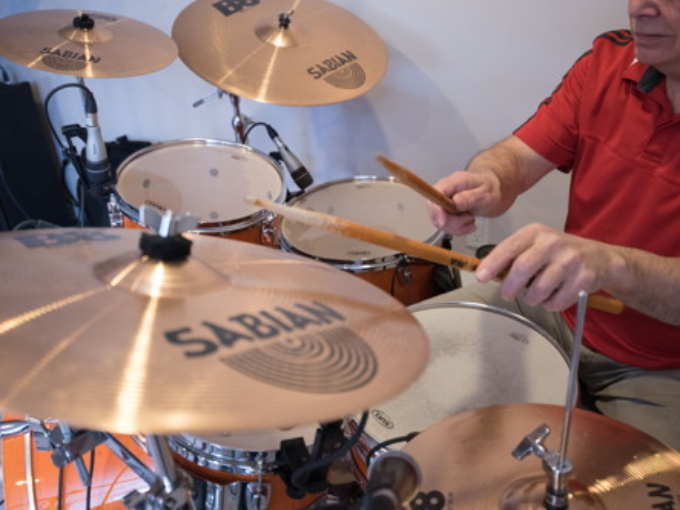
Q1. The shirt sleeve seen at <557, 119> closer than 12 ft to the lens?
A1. Yes.

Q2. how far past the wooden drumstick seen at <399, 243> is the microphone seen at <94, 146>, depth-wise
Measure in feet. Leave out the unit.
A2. 2.4

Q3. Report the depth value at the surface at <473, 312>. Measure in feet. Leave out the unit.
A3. 4.5

